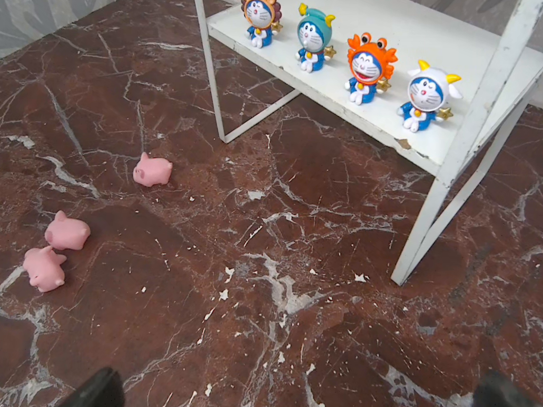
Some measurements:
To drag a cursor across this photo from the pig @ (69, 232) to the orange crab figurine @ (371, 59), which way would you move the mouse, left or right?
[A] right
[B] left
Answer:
A
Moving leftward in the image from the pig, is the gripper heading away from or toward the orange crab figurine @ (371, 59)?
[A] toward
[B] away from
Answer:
B
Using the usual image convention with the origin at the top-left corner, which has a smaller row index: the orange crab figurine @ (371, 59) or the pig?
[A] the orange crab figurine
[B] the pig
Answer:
A
